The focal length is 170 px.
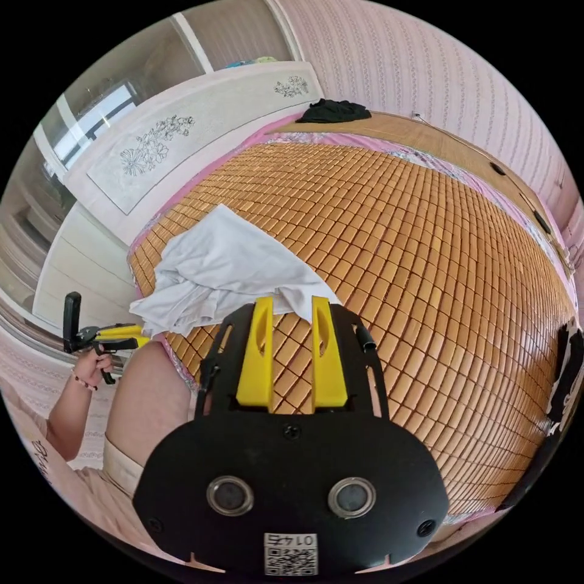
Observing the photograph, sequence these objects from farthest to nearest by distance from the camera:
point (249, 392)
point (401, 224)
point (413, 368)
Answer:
point (401, 224) → point (413, 368) → point (249, 392)

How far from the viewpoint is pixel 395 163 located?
1.318 feet

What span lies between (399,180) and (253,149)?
73.0 cm

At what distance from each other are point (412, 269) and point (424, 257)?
0.044m

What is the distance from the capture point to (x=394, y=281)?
0.865 feet

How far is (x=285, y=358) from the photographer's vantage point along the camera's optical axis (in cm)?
26.0

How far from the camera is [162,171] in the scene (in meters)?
0.567

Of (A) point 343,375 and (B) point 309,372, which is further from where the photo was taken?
(B) point 309,372

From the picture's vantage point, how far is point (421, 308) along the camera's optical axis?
0.770 feet

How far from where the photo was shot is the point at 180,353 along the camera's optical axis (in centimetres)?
30.4

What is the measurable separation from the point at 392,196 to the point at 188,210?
26.92 inches

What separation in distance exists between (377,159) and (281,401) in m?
0.733

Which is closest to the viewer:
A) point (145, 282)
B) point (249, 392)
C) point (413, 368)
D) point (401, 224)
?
point (249, 392)

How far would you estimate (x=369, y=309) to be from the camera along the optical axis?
0.257m

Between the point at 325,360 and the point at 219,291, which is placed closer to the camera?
the point at 325,360

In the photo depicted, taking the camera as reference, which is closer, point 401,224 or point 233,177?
point 401,224

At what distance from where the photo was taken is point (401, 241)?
28.9 cm

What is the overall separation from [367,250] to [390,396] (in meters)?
0.252

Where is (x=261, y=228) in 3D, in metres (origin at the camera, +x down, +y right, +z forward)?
(-0.167, -0.078, 0.392)

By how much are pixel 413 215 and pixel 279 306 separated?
0.363m

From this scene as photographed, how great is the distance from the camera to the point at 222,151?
726 mm

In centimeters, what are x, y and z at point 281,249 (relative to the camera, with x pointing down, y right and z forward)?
(-9.3, -2.3, 32.9)

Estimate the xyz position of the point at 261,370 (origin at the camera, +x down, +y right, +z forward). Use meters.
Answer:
(0.032, -0.014, 0.069)
